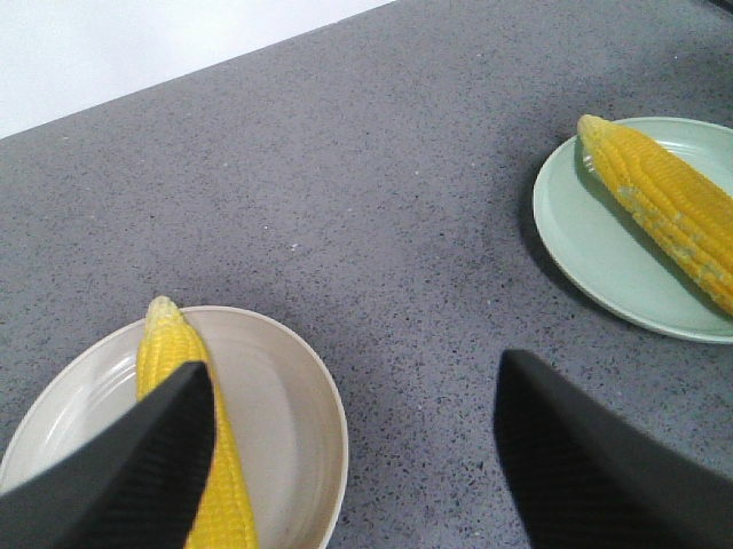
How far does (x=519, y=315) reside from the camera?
14.68 inches

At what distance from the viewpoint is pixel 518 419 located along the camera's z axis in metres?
0.11

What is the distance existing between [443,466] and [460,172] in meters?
0.23

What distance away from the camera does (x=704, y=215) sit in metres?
0.36

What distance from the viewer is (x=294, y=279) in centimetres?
41.0

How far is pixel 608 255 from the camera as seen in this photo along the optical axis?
0.38 metres

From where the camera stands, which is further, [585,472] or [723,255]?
[723,255]

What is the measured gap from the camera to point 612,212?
16.15 inches

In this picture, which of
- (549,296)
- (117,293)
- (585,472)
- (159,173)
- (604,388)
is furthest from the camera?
(159,173)

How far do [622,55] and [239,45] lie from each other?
1.239 feet

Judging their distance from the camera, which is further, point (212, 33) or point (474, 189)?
point (212, 33)

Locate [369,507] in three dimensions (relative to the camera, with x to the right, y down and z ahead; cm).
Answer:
(1.0, 14.1, 31.3)

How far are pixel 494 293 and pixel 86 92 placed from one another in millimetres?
435

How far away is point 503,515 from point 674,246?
8.11 inches

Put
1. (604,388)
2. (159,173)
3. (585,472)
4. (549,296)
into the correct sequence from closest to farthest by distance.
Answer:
(585,472)
(604,388)
(549,296)
(159,173)

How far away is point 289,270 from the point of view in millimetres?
416

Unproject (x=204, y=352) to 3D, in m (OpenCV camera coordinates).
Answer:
(-0.089, 0.061, 0.344)

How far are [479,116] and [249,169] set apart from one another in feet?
0.68

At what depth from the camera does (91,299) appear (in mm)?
418

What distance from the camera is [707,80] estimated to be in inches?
19.46

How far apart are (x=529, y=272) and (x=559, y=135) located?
0.14 m

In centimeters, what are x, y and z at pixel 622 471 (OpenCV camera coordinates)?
(3.6, 2.9, 7.5)

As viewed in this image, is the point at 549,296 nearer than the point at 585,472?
No
